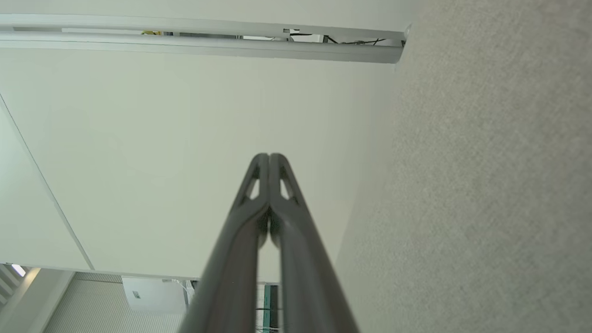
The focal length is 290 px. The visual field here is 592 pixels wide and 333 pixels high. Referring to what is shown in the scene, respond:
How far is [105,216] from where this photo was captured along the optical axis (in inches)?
38.80

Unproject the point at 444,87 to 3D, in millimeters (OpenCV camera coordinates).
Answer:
(125, -68, 249)

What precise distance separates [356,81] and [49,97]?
0.83 metres

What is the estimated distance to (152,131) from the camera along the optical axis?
79.0cm

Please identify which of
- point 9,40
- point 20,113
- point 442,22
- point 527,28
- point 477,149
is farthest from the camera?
point 20,113

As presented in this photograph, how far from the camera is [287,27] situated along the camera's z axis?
0.61 metres

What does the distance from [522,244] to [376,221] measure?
0.24 meters

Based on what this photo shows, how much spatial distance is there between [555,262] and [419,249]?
0.442 ft

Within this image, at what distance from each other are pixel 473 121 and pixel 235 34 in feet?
1.82

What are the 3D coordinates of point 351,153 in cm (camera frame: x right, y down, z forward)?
(15.5, -3.9, 82.4)

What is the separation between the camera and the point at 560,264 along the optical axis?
14.8 cm

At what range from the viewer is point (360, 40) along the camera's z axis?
647mm

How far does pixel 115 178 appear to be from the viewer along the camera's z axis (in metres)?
0.91

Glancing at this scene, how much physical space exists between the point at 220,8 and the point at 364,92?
38.7cm

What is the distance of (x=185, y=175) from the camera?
89.2cm

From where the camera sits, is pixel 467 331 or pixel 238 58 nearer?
pixel 467 331

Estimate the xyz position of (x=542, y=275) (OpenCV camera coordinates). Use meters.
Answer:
(0.127, 0.056, 0.157)

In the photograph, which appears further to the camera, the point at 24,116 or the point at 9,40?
the point at 24,116

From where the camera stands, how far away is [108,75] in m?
0.69

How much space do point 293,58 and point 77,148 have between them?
72.5 centimetres

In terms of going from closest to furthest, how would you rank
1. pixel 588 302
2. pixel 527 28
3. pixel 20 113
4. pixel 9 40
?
1. pixel 588 302
2. pixel 527 28
3. pixel 9 40
4. pixel 20 113

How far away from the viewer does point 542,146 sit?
157 mm

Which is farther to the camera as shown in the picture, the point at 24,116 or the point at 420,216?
the point at 24,116
